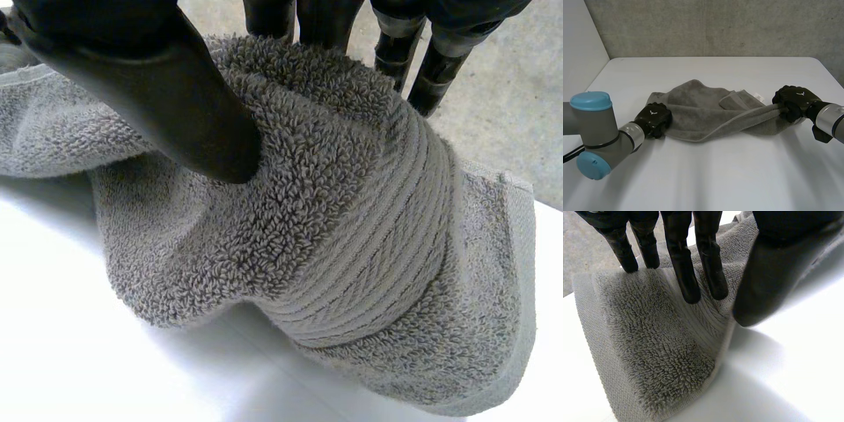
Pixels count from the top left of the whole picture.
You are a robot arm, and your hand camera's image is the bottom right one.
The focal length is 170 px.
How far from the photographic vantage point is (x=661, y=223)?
24.61 inches

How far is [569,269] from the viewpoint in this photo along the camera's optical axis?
0.506 meters

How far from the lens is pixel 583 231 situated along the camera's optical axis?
501 millimetres

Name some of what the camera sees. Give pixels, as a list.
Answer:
- towel (664, 355)

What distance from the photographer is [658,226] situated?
623mm

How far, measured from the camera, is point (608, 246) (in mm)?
549

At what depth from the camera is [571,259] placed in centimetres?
50.3

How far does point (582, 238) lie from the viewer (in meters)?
0.504

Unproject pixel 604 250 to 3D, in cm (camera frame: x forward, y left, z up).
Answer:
(54.6, 31.8, 21.5)

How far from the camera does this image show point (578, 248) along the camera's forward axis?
0.506 m
